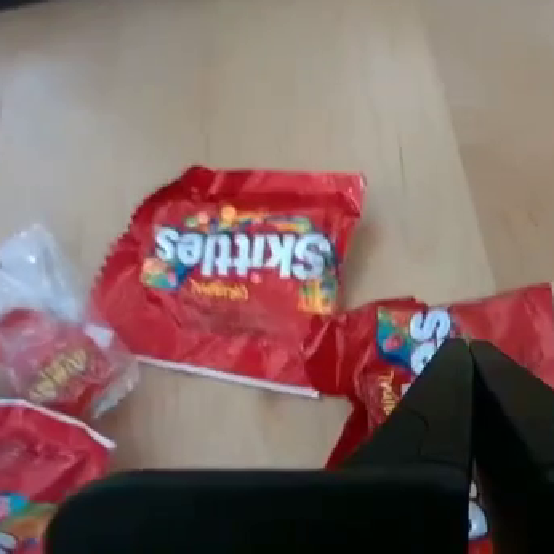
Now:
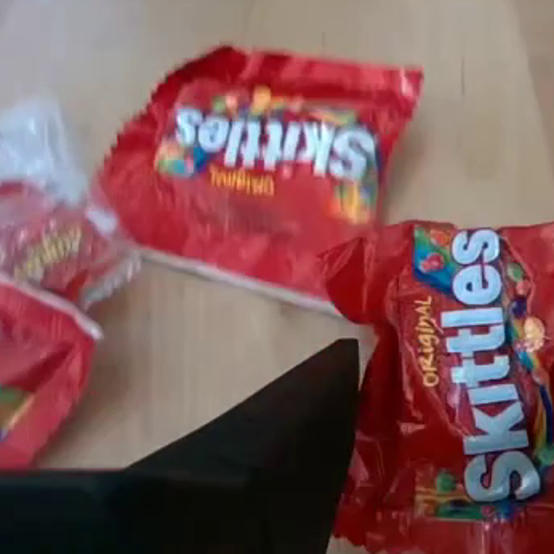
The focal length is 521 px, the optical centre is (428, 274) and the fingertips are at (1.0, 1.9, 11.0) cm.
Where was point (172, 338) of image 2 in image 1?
[173, 435]
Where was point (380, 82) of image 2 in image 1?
[329, 186]
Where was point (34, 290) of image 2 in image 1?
[50, 409]
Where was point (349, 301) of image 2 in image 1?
[325, 379]
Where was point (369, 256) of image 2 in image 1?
[340, 338]
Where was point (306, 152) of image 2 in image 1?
[272, 259]
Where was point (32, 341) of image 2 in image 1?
[53, 456]
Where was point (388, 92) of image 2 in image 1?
[337, 195]
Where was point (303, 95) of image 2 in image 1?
[265, 206]
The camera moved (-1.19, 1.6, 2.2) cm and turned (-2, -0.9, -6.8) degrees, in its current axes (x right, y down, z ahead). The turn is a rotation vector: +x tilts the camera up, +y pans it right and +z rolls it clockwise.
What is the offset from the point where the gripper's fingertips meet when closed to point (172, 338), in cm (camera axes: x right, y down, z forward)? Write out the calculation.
Match in image 1: (173, 435)
Lens distortion: small
Corrected for the turn = (173, 435) rotated by (2, 0.9, 6.8) degrees = (169, 384)
Shift in y = 384 − 338 = 46 px
Pixels from centre = 384 − 274 = 110 px
Depth = (focal length × move down − pixels from centre × move ahead) ÷ shift = (521 × 1.6 − 110 × 2.2) ÷ 46 = (833.6 − 242) ÷ 46 = 591.6 ÷ 46 = 12.9 cm
Right of the camera = (x − centre x) × depth ÷ focal length = (172 − 428) × 12.9 ÷ 521 = -6.3 cm
Down from the camera = (y − centre y) × depth ÷ focal length = (338 − 274) × 12.9 ÷ 521 = 1.6 cm
Offset = (right, down, depth) − fingertips = (-6.3, 1.6, 12.9) − (1.0, 1.9, 11.0) = (-7.3, -0.3, 1.9) cm
Would the fingertips close on that exact spot? no
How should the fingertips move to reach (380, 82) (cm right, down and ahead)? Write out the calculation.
Match in image 1: (329, 186)
Lens distortion: small
Corrected for the turn = (329, 186) rotated by (2, 0.9, 6.8) degrees = (349, 157)
Shift in y = 157 − 82 = 75 px
Pixels from centre = 157 − 274 = -117 px
Depth = (focal length × move down − pixels from centre × move ahead) ÷ shift = (521 × 1.6 − (-117) × 2.2) ÷ 75 = (833.6 − (-257.4)) ÷ 75 = 1091 ÷ 75 = 14.5 cm
Right of the camera = (x − centre x) × depth ÷ focal length = (380 − 428) × 14.5 ÷ 521 = -1.3 cm
Down from the camera = (y − centre y) × depth ÷ focal length = (82 − 274) × 14.5 ÷ 521 = -5.3 cm
Offset = (right, down, depth) − fingertips = (-1.3, -5.3, 14.5) − (1.0, 1.9, 11.0) = (-2.3, -7.2, 3.5) cm
Would the fingertips close on that exact spot? no
